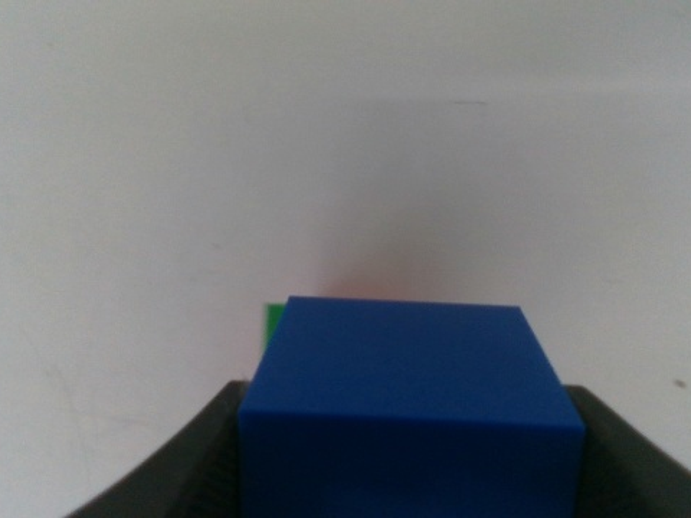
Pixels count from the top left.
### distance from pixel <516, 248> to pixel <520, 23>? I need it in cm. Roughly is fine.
~11 cm

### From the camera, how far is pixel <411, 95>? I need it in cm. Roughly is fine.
~31 cm

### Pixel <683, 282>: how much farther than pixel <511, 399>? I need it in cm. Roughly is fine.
~20 cm

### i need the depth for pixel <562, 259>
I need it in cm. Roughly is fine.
~30 cm

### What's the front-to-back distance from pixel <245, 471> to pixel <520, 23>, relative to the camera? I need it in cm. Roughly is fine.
~22 cm

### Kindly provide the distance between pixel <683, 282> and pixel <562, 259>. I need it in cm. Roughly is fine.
~5 cm

